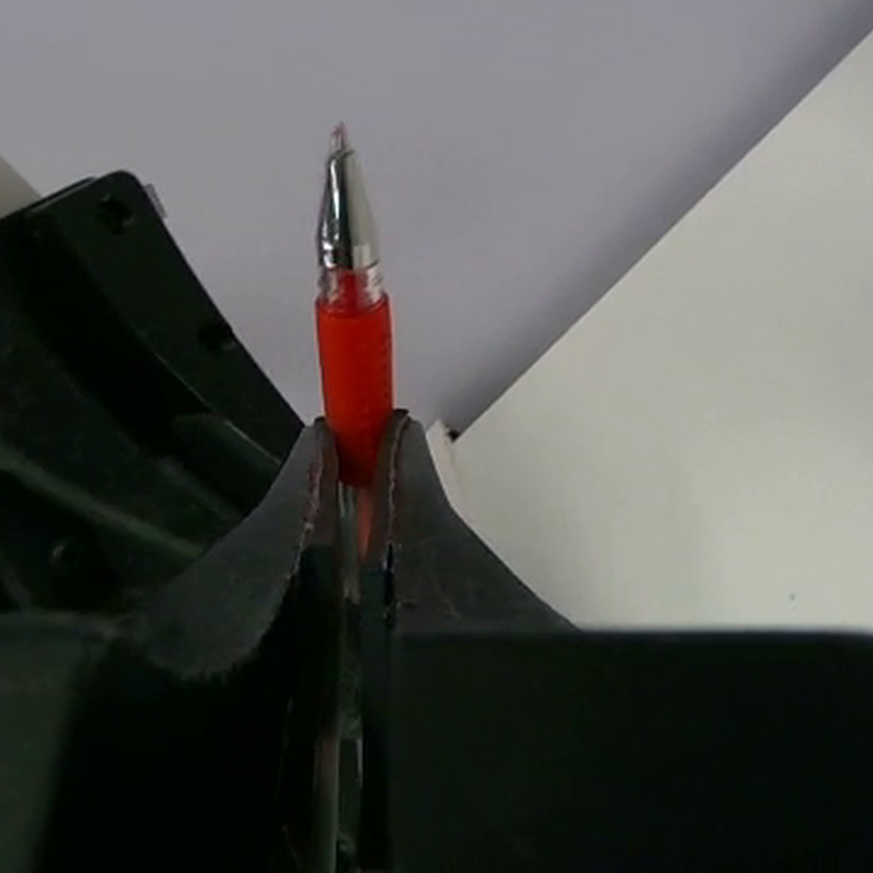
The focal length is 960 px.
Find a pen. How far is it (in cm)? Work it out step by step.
Position in the image: (351, 291)
Edges: (317, 340), (390, 335)
Span in pixels = √((390 - 317)² + (340 - 335)²) = 73 px
Actual span ≈ 1.0 cm
Distance = focal length · actual span / span in pixels = 960 · 1.0 / 73 = 13.2 cm
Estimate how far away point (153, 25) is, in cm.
52.4
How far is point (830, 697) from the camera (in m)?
0.032
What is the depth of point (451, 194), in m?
0.591
